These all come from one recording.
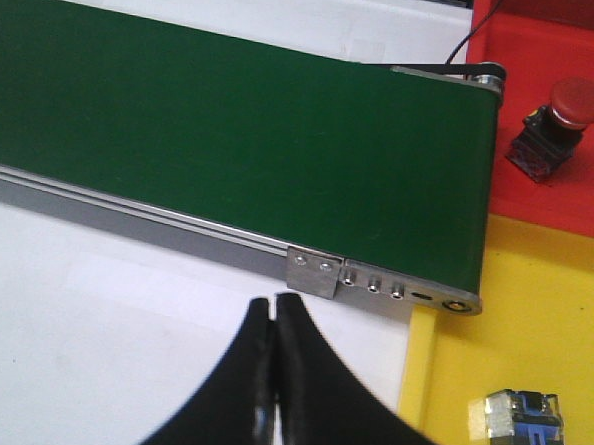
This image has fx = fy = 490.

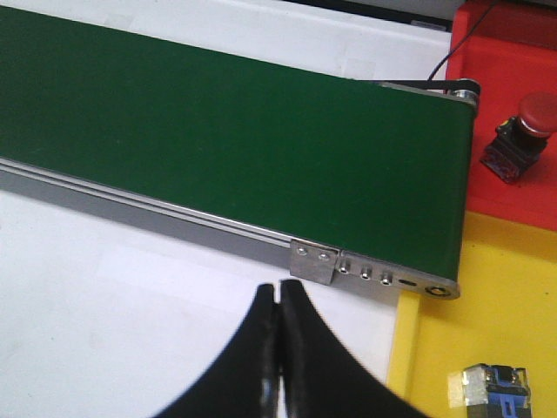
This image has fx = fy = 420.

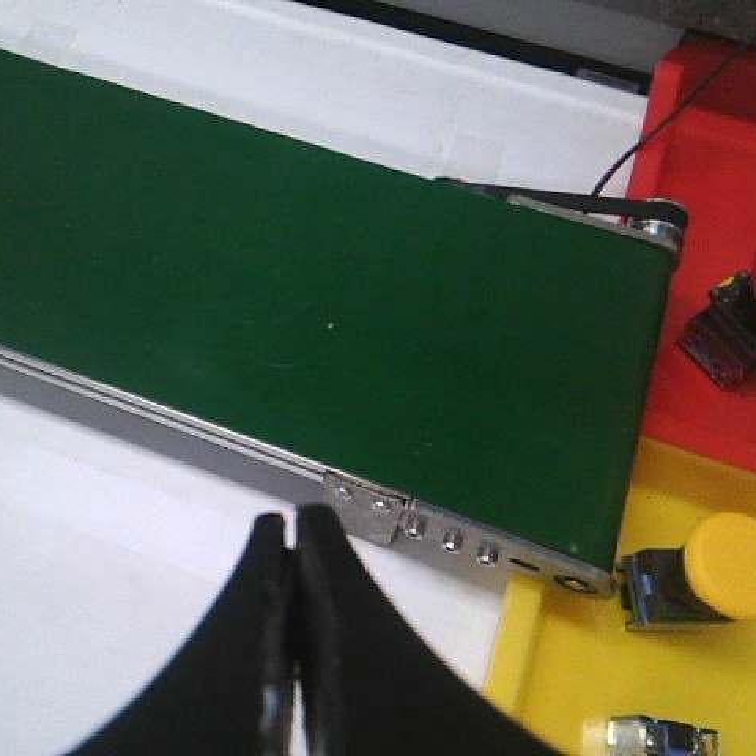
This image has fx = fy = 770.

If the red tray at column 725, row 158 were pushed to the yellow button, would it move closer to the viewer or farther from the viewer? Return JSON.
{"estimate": "closer"}

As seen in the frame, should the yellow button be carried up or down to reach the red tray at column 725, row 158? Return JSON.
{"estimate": "up"}

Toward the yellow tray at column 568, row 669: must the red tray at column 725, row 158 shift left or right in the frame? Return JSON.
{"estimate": "left"}

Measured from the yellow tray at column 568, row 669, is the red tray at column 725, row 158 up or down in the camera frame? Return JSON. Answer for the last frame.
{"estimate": "up"}

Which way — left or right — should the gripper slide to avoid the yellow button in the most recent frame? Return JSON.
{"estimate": "left"}

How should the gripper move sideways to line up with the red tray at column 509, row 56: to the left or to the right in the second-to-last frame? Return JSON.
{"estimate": "right"}

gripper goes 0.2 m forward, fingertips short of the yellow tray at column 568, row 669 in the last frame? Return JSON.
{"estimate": false}

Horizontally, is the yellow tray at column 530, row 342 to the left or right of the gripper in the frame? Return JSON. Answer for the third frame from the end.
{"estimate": "right"}

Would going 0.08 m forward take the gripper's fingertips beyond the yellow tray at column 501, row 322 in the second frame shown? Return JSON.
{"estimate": false}

